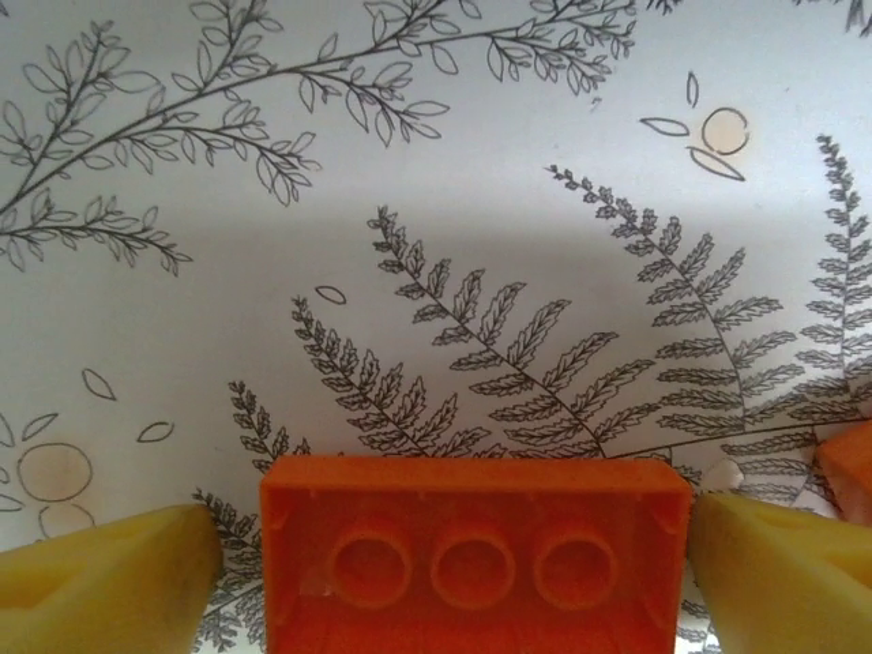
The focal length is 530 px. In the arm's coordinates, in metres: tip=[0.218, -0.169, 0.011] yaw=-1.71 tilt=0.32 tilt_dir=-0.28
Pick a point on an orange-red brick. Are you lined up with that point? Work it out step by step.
Orange-red brick: pixel (474, 545)
Going straight down, the gripper lands at: (450, 522)
Offset right in the image: about 0.003 m
Offset up in the image: about 0.001 m
Image right, in the arm's axes = (cos(yaw), sin(yaw)) = (cos(-1.71), sin(-1.71)) = (-0.139, -0.990)
Image up, in the arm's axes = (-sin(yaw), cos(yaw)) = (0.990, -0.139)
Move = offset right * image right + offset up * image up = 0.003 * (-0.139, -0.990) + 0.001 * (0.990, -0.139) = (0.001, -0.003) m
Target = tip + move = (0.218, -0.169) + (0.001, -0.003) = (0.219, -0.172) m
Distance to move = sqrt(0.001^2 + (-0.003)^2) = 0.003 m
Lined up (within 0.02 m)? 0.003 < 0.02, so yes
